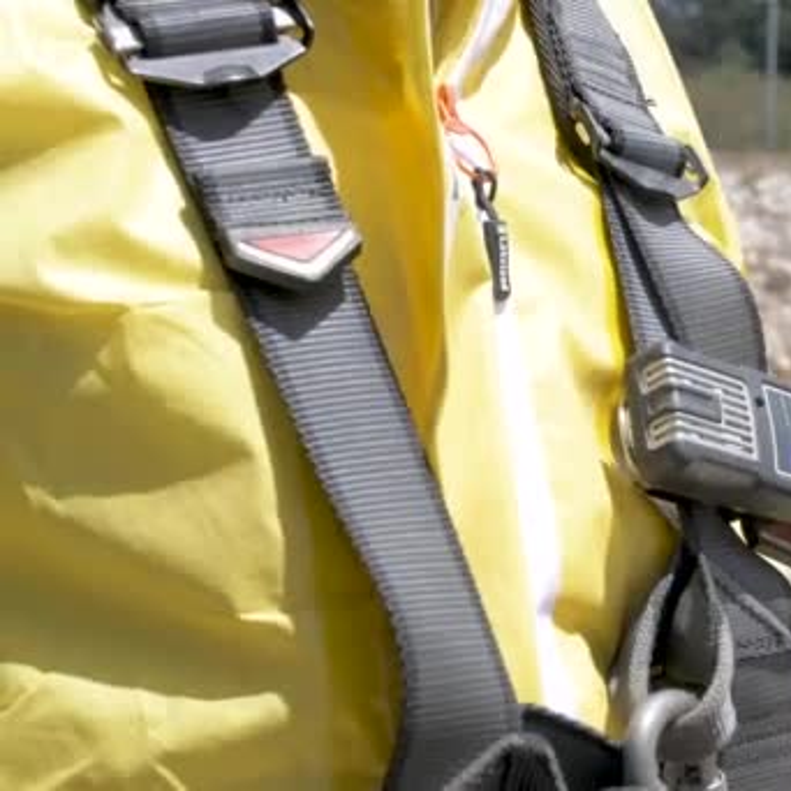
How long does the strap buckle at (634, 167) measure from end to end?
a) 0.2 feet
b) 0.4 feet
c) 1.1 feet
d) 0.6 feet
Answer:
a) 0.2 feet
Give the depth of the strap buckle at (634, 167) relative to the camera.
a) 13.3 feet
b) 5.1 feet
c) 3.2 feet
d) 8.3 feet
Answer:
b) 5.1 feet
